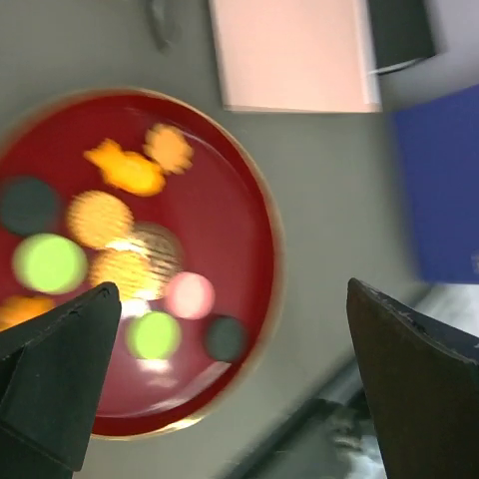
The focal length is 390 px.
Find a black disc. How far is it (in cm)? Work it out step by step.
Location: (27, 204)
Endpoints: (26, 176), (26, 235)
Size in the image = 235 - 176 = 59 px
Real size: about 4.5 cm
Depth = focal length * real size / size in the image = 390 * 4.5 / 59 = 29.7 cm
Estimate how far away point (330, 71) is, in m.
0.51
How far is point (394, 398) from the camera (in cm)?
10.4
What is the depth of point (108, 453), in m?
0.34
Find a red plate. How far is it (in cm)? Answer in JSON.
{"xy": [216, 207], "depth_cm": 41.5}
